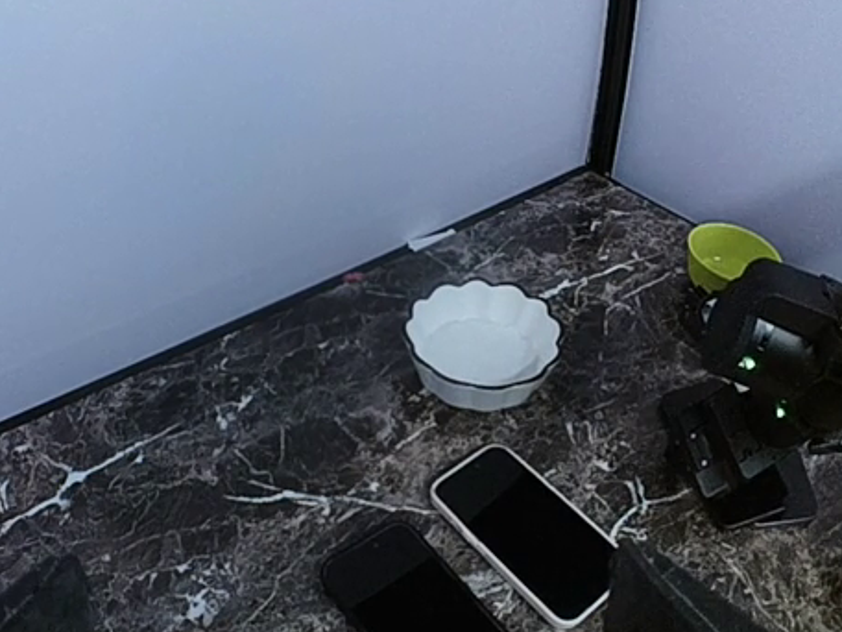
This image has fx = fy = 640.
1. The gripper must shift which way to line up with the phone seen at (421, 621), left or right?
right
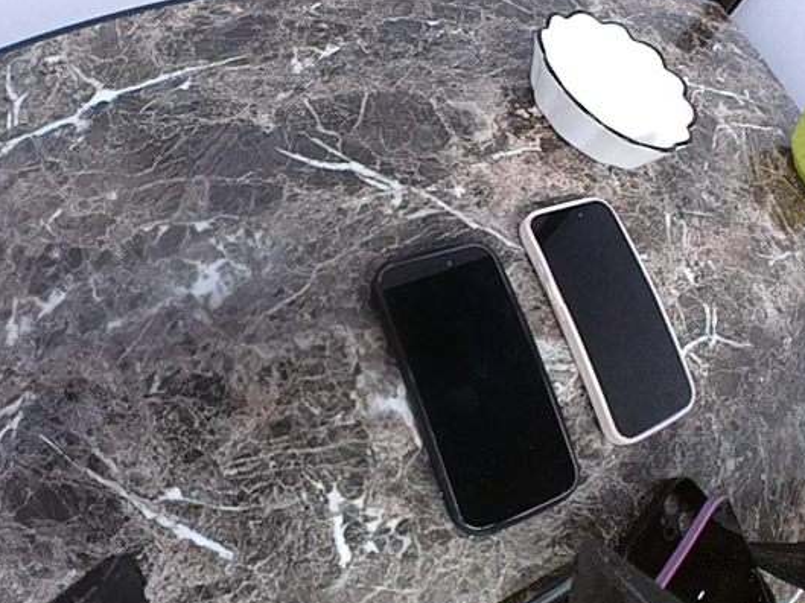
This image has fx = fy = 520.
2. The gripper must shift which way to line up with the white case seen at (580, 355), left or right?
right
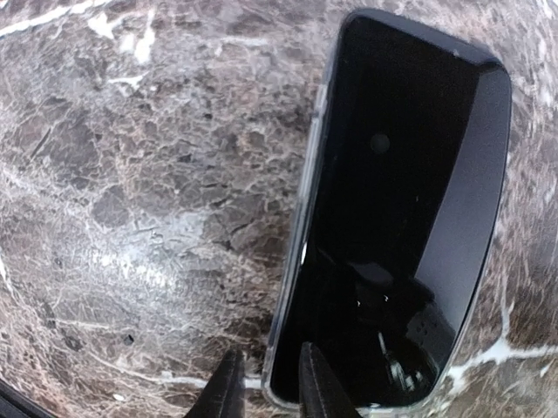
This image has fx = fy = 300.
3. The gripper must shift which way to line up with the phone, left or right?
right
